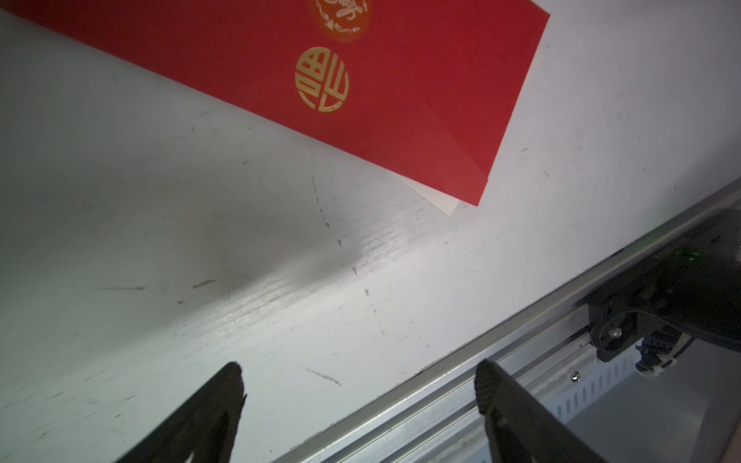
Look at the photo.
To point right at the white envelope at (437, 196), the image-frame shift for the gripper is up.
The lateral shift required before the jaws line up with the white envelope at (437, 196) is 4.4 cm to the right.
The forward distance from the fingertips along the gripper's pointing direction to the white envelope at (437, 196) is 8.8 cm.
